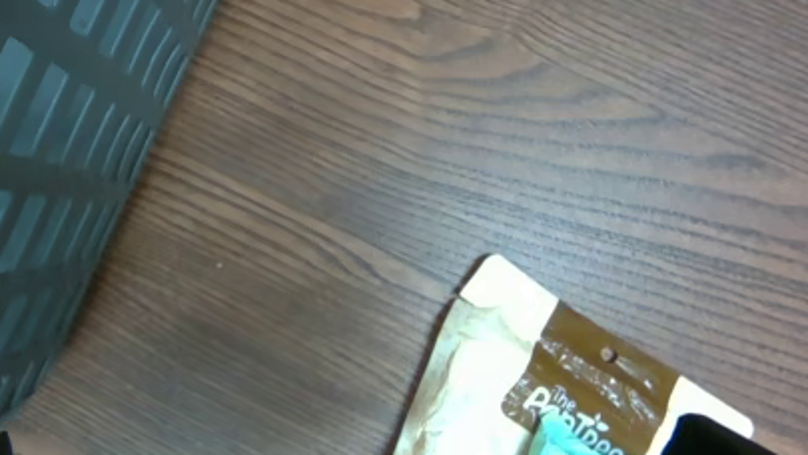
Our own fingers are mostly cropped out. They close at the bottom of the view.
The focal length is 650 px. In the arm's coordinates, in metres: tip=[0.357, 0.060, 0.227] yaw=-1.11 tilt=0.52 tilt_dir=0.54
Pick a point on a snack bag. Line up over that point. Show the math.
Snack bag: at (529, 362)
Going straight down, the gripper lands at: (330, 318)
Offset right in the picture ≈ 0.096 m
Offset up in the picture ≈ -0.019 m
Picture right, in the arm's axes = (cos(yaw), sin(yaw)) = (cos(-1.11), sin(-1.11)) = (0.445, -0.896)
Picture up, in the arm's axes = (-sin(yaw), cos(yaw)) = (0.896, 0.445)
Move = offset right · picture right + offset up · picture up = 0.096 · (0.445, -0.896) + (-0.019) · (0.896, 0.445) = (0.026, -0.094) m
Target = tip + move = (0.357, 0.060) + (0.026, -0.094) = (0.383, -0.034) m
Length of the move = √(0.026² + (-0.094)²) = 0.098 m
Lined up to begin with (within 0.02 m)? 0.098 ≥ 0.02, so no
